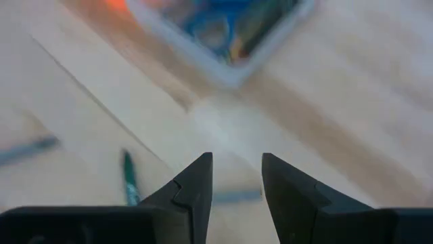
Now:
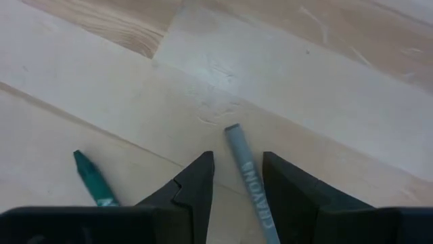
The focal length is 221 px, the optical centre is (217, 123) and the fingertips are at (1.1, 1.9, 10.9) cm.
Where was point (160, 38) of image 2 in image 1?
[195, 101]
